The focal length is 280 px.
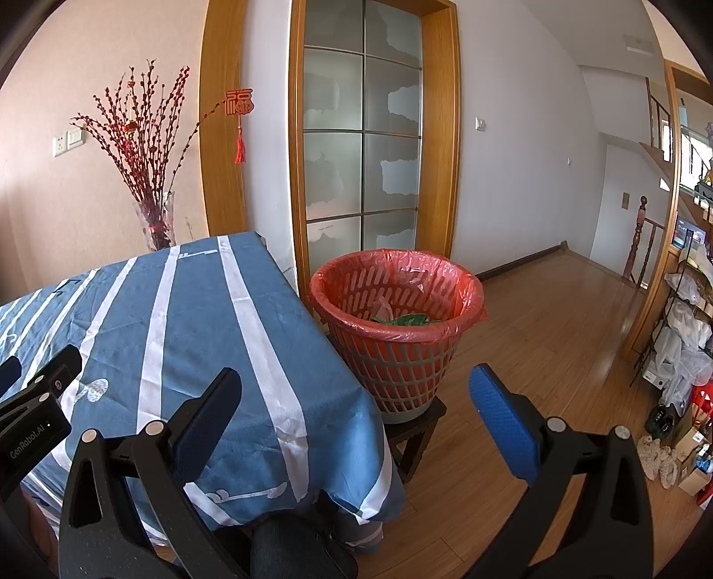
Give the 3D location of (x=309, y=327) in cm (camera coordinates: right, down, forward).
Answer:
(-5.4, 4.4, 32.3)

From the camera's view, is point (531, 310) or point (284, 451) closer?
point (284, 451)

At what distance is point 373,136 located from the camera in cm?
146.3

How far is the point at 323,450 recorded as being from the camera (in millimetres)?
250

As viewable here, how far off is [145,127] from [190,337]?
25.84 inches

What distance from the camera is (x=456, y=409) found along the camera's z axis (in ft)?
3.508

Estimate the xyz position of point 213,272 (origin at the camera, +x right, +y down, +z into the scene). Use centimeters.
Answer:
(-26.2, -3.2, 46.2)

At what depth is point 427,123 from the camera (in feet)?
4.980

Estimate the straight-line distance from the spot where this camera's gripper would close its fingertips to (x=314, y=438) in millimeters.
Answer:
155

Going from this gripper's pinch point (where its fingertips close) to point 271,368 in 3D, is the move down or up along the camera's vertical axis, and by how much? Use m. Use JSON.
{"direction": "down", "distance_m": 0.042}

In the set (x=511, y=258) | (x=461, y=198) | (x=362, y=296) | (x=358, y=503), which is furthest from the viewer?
(x=511, y=258)

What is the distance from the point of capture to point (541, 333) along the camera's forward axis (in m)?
1.497

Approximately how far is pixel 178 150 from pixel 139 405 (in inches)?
38.44

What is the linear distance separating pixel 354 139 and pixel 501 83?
1273 millimetres

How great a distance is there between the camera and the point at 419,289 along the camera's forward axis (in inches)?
22.71

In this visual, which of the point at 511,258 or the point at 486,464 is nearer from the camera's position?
the point at 486,464

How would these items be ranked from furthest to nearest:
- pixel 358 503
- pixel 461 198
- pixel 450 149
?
pixel 461 198
pixel 450 149
pixel 358 503

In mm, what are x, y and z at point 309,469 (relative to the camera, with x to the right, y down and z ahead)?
(-51, 199, 256)

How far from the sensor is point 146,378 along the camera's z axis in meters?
0.222

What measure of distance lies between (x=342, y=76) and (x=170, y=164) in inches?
40.88

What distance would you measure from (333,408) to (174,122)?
0.851 meters

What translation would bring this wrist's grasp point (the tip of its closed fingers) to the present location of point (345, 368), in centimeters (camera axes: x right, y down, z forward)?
(-1.1, 4.1, 13.6)

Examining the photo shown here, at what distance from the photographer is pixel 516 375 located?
47.40 inches

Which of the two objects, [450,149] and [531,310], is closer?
[450,149]

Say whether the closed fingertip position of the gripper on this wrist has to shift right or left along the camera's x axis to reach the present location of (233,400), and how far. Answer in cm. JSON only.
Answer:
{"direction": "left", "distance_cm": 5.0}

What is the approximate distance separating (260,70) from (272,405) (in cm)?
116.8

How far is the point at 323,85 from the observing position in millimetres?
1176
